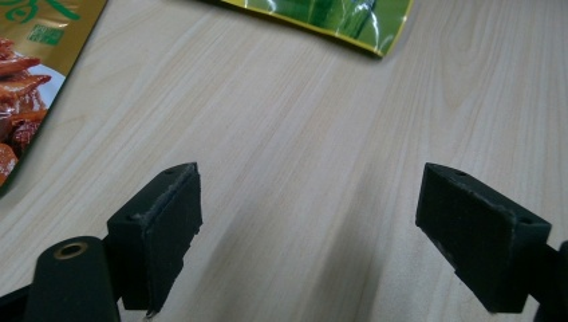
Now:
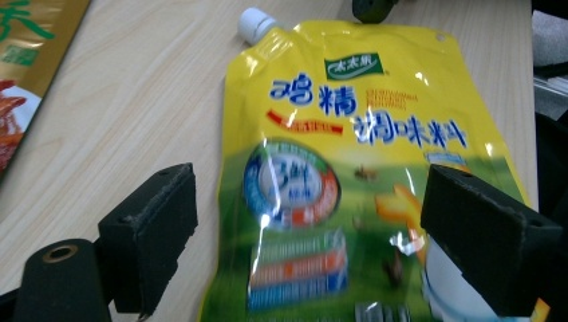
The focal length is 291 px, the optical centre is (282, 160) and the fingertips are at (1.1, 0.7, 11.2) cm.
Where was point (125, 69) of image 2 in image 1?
[148, 49]
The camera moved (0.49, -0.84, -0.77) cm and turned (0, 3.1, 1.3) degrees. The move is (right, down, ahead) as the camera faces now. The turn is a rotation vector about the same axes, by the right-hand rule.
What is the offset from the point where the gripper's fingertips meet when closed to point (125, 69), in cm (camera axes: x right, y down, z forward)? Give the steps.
Match in image 1: (148, 49)
Lens distortion: small
Without the rotation = (148, 49) rotated by (0, -3.1, -1.3) degrees = (126, 49)
Parallax in y = 49 − 69 = -20 px
Pixels from centre = 49 − 160 = -111 px
Depth = (focal length × move down − pixels from centre × move ahead) / parallax = (291 × (-0.84) − (-111) × (-0.77)) / (-20) = (-244.44 − 85.47) / (-20) = -329.91 / (-20) = 16.5 cm
Right of the camera = (x − centre x) × depth / focal length = (125 − 282) × 16.5 / 291 = -8.9 cm
Down from the camera = (y − centre y) × depth / focal length = (69 − 160) × 16.5 / 291 = -5.2 cm
Offset = (right, down, depth) − fingertips = (-8.9, -5.2, 16.5) − (1.1, 0.7, 11.2) = (-10.0, -5.9, 5.3) cm
Between the fingers? no
